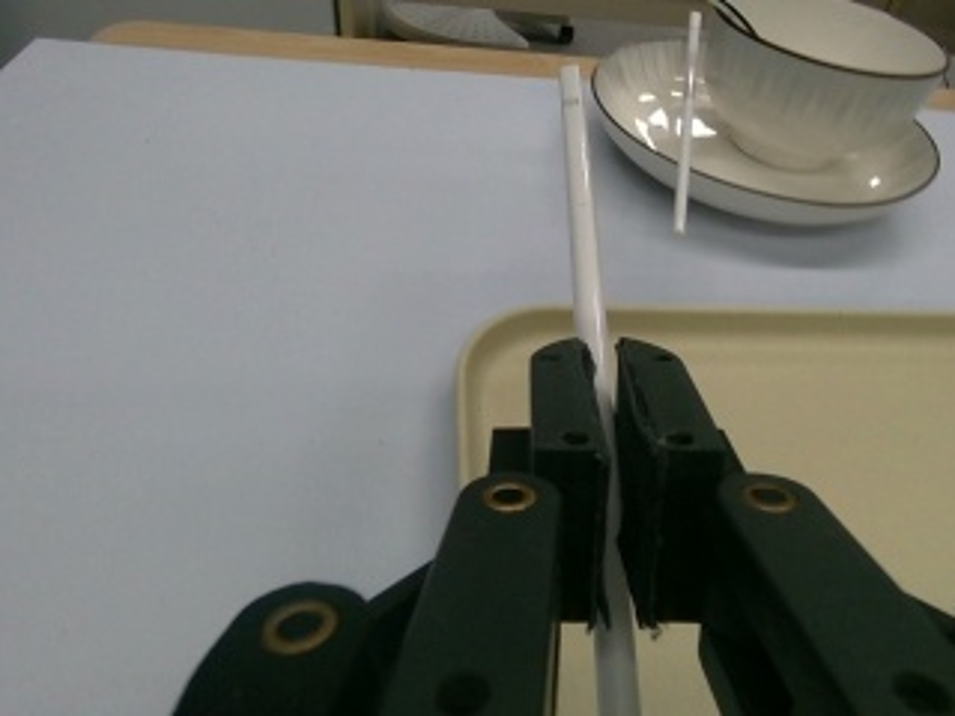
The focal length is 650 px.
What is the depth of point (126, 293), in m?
0.230
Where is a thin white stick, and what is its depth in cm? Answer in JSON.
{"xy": [616, 636], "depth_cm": 8.6}
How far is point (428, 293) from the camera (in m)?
0.250
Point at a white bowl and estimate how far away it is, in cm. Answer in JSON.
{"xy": [822, 82], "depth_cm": 27.9}
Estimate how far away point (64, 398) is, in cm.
19.7
